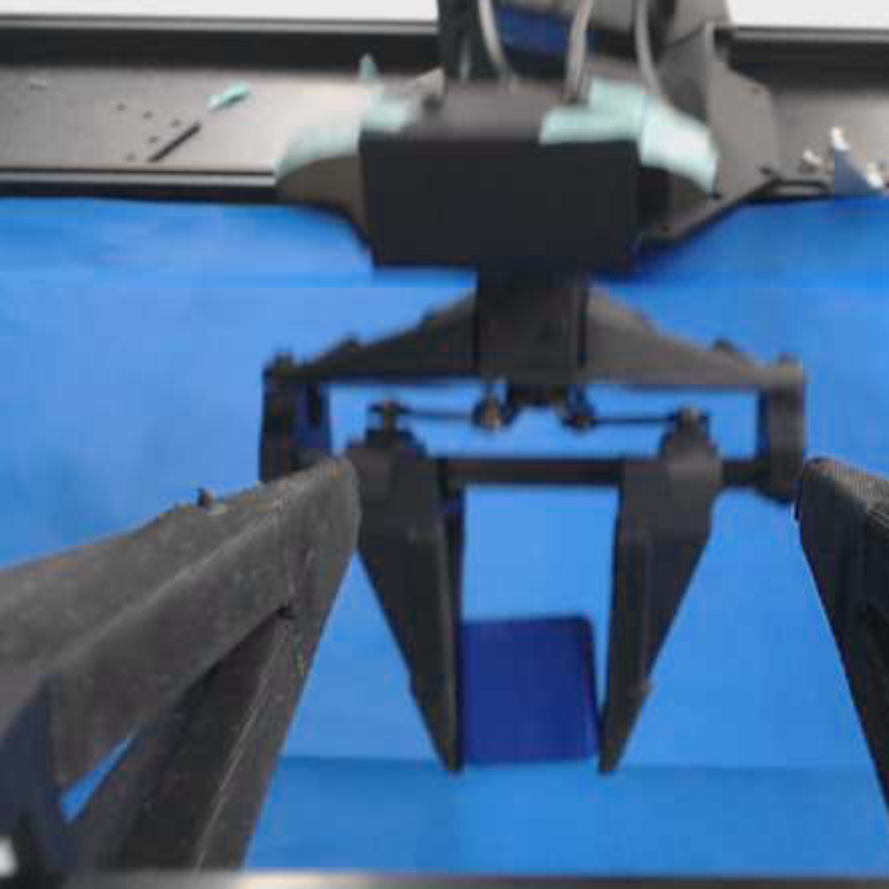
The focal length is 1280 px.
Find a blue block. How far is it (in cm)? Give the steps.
Pixel: (525, 668)
Endpoints: (524, 620), (531, 761)
Span in pixels = √((531 - 524)² + (761 - 620)²) = 141 px
True span ≈ 3.6 cm
Distance = focal length · true span / span in pixels = 1280 · 3.6 / 141 = 32.7 cm
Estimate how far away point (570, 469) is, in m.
0.325
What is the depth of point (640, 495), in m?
0.312
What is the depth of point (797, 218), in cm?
65.1
